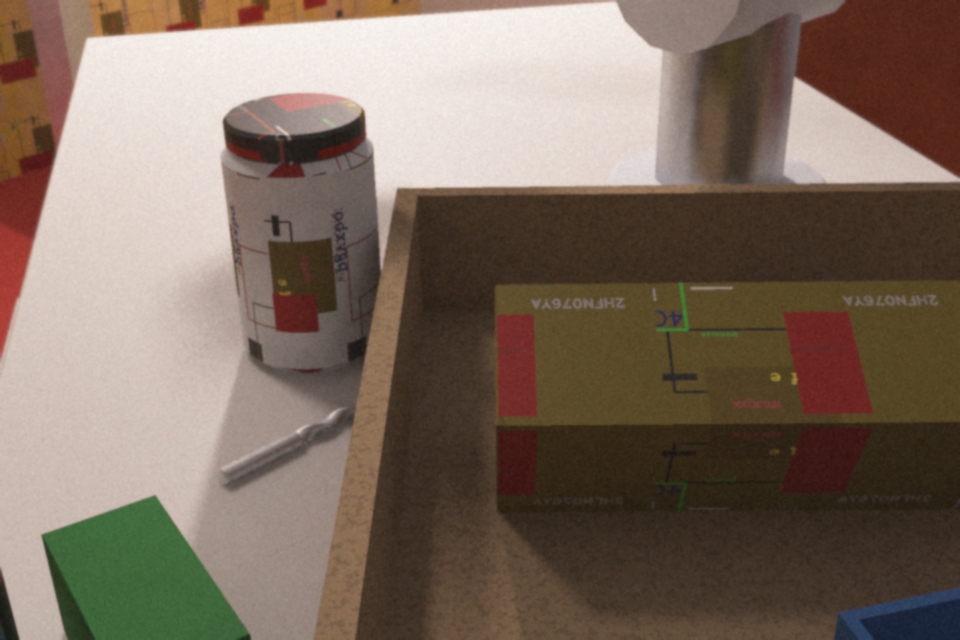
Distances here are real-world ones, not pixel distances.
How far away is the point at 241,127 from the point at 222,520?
7.49 inches

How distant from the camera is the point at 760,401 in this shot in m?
0.461

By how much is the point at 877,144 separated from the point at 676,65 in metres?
0.284

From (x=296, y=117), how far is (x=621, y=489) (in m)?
0.245

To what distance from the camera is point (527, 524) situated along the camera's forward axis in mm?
503

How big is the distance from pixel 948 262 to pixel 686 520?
0.862 ft

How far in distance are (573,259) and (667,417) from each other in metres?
0.217

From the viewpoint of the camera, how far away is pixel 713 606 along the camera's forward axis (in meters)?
0.457

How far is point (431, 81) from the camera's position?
42.87 inches

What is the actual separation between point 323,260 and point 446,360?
88 millimetres

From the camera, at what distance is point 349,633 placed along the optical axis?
0.344 meters

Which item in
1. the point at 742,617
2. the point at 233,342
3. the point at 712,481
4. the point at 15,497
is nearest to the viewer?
the point at 742,617

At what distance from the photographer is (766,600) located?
1.507 ft

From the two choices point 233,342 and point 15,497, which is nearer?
point 15,497

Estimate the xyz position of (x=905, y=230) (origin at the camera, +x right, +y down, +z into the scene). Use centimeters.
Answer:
(23.6, -5.0, 65.1)

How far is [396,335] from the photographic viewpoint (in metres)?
0.504

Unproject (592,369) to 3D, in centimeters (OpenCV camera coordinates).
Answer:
(4.5, 2.0, 47.2)

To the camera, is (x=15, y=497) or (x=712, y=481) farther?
(x=15, y=497)

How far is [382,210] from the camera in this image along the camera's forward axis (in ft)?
2.687

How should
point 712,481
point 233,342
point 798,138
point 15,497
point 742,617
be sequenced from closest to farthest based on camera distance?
point 742,617 → point 712,481 → point 15,497 → point 233,342 → point 798,138

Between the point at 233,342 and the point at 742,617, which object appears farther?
the point at 233,342

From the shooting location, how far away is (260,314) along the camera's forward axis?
1.995ft

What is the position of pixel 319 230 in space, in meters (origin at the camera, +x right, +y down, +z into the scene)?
(-0.079, -0.044, 0.581)
